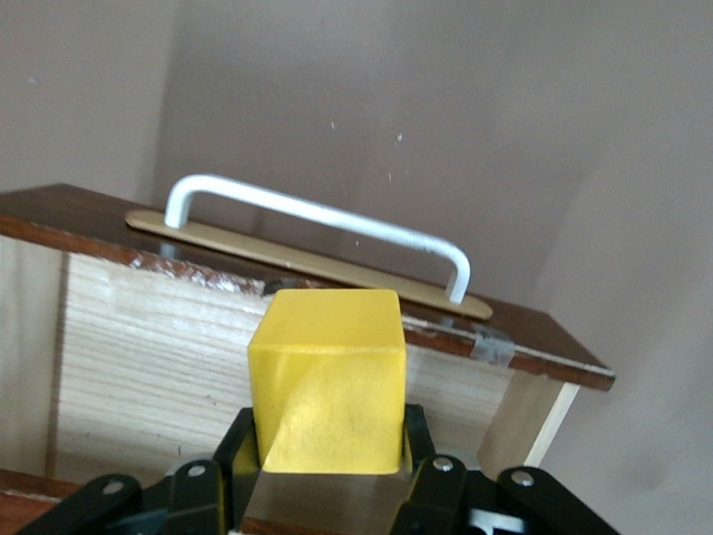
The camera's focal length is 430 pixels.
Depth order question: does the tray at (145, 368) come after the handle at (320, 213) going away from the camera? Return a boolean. True
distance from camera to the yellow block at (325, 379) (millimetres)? 133
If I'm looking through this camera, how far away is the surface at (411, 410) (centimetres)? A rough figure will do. 15
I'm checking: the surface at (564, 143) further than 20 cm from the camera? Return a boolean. True
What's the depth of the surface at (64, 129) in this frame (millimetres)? 347
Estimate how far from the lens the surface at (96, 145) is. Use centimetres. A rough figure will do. 35
